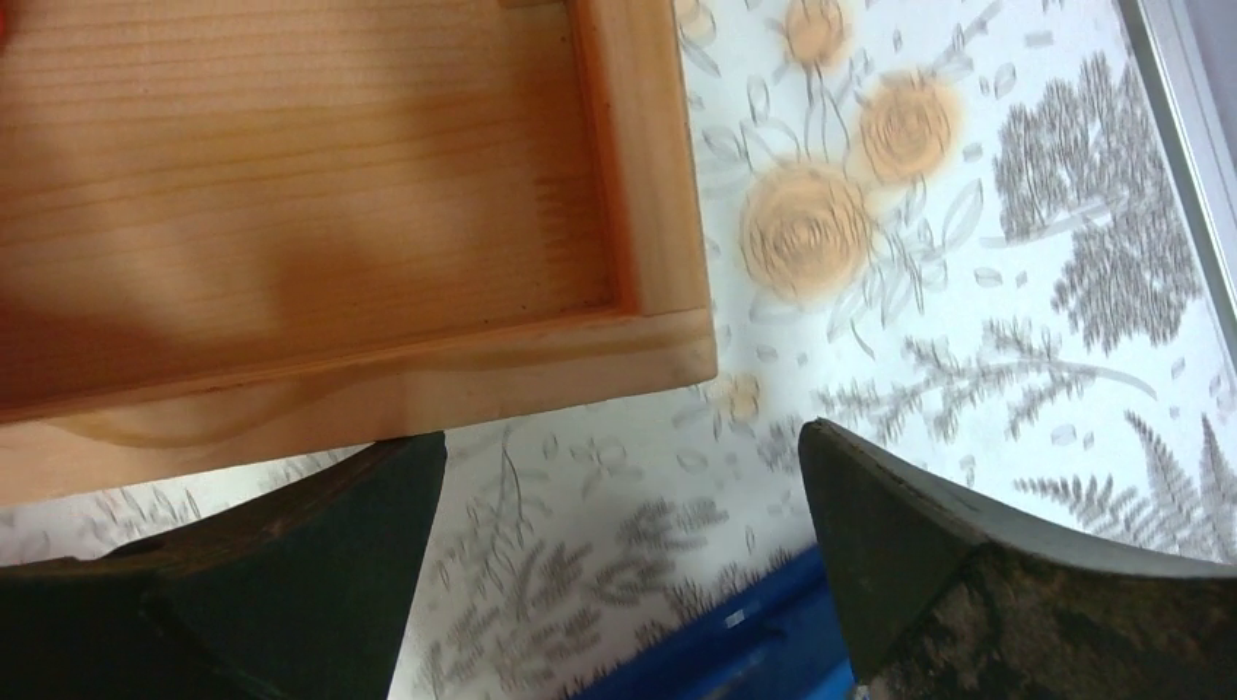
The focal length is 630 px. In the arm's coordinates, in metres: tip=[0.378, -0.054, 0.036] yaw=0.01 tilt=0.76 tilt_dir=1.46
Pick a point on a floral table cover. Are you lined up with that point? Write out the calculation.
Floral table cover: pixel (964, 306)
Where the gripper would land, going straight down: (609, 407)
Offset right in the image ~ 0.108 m
Offset up in the image ~ 0.028 m
Image right, in the arm's axes = (cos(yaw), sin(yaw)) = (cos(0.01), sin(0.01)) = (1.000, 0.010)
Image up, in the arm's axes = (-sin(yaw), cos(yaw)) = (-0.010, 1.000)
Move = offset right * image right + offset up * image up = 0.108 * (1.000, 0.010) + 0.028 * (-0.010, 1.000) = (0.108, 0.029) m
Goal = tip + move = (0.378, -0.054) + (0.108, 0.029) = (0.486, -0.025) m
Length of the move = sqrt(0.108**2 + 0.029**2) = 0.112 m
Lined up (within 0.02 m)? 0.112 >= 0.02, so no
